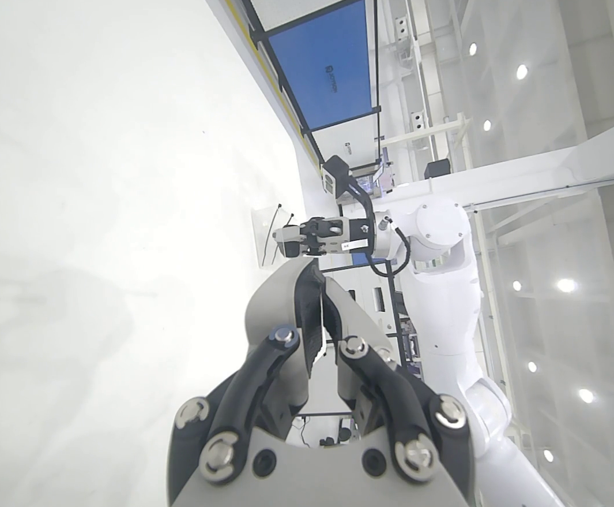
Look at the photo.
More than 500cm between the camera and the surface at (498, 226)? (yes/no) no
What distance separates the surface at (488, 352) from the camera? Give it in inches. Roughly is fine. approximately 162in
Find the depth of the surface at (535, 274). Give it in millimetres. approximately 3269mm
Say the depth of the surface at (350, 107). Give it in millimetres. approximately 2250mm
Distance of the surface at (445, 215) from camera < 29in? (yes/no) yes
